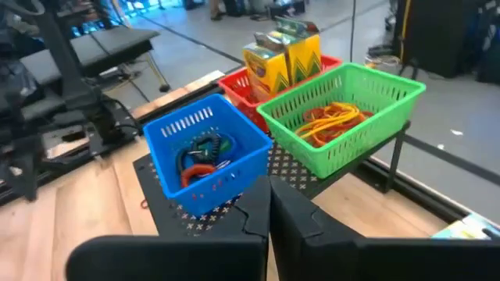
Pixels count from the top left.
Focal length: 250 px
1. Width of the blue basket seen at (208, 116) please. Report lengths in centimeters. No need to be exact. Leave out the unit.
11
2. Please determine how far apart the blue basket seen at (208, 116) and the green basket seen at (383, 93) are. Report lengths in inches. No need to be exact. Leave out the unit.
9
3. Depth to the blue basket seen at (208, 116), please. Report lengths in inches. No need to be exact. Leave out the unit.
14
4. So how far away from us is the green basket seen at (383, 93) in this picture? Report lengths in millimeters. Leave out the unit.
308
